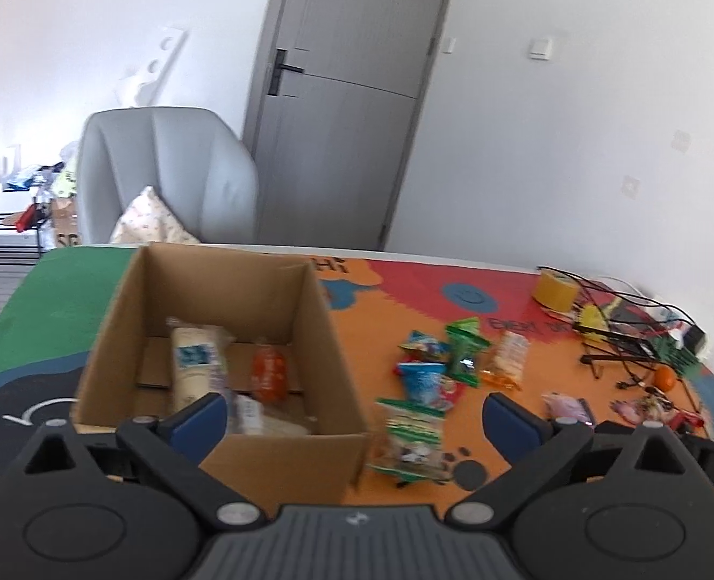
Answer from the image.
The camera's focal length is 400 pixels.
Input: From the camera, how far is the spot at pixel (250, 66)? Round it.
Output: 1.61 m.
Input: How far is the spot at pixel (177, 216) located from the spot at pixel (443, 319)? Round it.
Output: 0.70 m.
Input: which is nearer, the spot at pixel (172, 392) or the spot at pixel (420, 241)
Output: The spot at pixel (172, 392).
